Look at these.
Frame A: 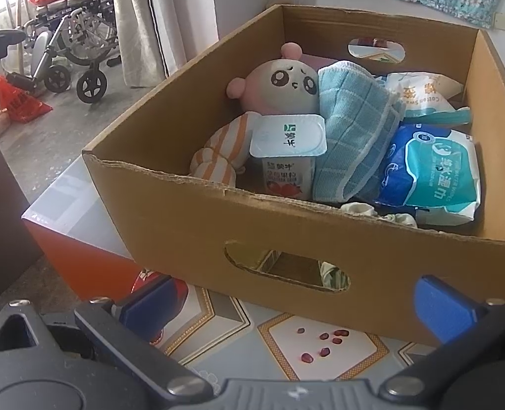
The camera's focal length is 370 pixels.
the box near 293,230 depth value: 0.202 m
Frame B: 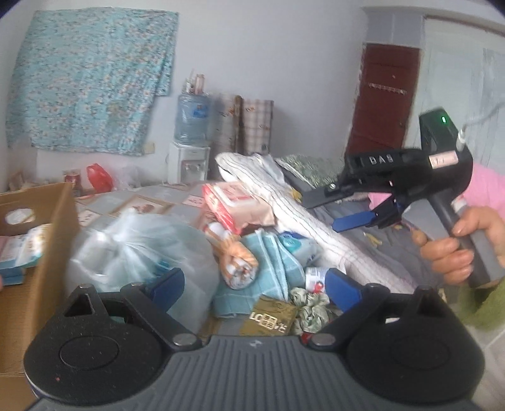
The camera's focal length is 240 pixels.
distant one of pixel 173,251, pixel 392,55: Pixel 392,55
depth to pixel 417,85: 1.820 m
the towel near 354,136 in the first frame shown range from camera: 0.352 m
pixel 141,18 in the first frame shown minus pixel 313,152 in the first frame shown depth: 1.113 m
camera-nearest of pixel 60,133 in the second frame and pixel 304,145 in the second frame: Pixel 60,133 in the second frame
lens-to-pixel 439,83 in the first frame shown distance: 0.406 m
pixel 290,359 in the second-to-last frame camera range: 0.247 m
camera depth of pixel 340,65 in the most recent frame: 2.201 m
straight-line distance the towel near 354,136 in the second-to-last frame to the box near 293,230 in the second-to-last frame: 0.188 m
